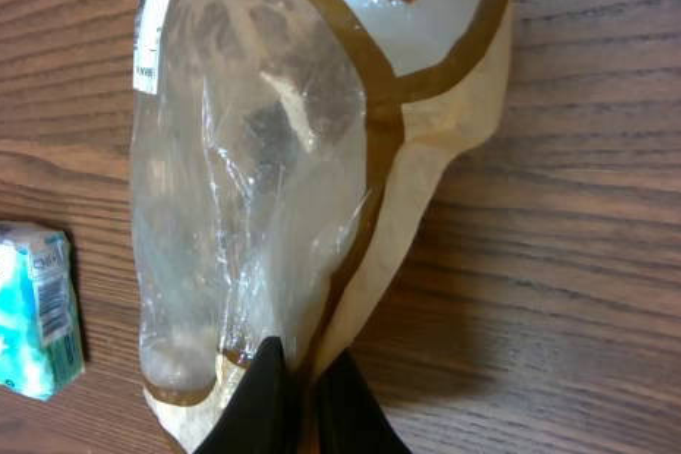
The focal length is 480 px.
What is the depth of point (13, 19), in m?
0.195
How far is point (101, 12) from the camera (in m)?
0.179
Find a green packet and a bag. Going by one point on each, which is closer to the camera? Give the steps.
Green packet: pixel (6, 258), depth ≈ 19.6 cm
Bag: pixel (322, 31), depth ≈ 9.8 cm
Depths: 9.8 < 19.6
Closer: bag
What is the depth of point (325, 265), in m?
0.097
